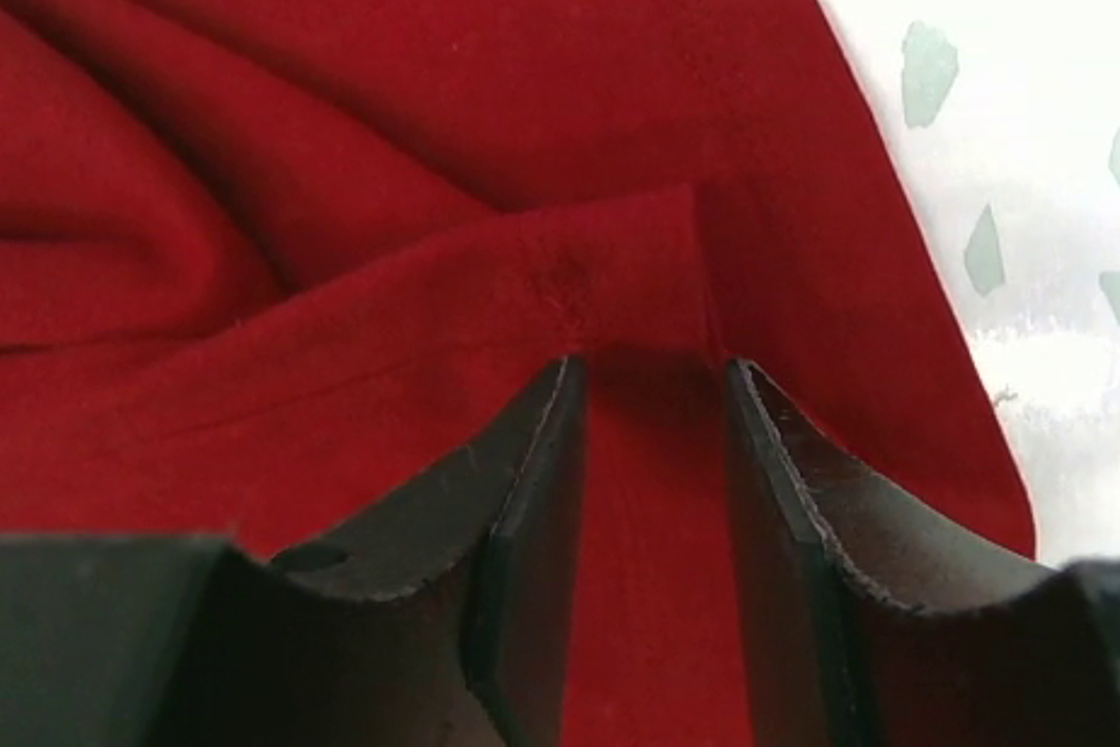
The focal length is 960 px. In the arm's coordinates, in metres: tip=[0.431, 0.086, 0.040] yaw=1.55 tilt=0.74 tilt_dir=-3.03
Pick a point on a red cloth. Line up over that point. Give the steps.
Red cloth: at (437, 81)
Going straight down, the gripper lands at: (662, 356)
Offset right in the picture ~ -0.040 m
Offset up in the picture ~ 0.047 m
Picture right, in the arm's axes = (cos(yaw), sin(yaw)) = (cos(1.55), sin(1.55)) = (0.021, 1.000)
Picture up, in the arm's axes = (-sin(yaw), cos(yaw)) = (-1.000, 0.021)
Move = offset right * picture right + offset up * picture up = -0.040 * (0.021, 1.000) + 0.047 * (-1.000, 0.021) = (-0.048, -0.039) m
Goal = tip + move = (0.431, 0.086) + (-0.048, -0.039) = (0.383, 0.047) m
Length of the move = sqrt((-0.048)**2 + (-0.039)**2) = 0.062 m
Lined up before the move (within 0.02 m)? 0.062 >= 0.02, so no
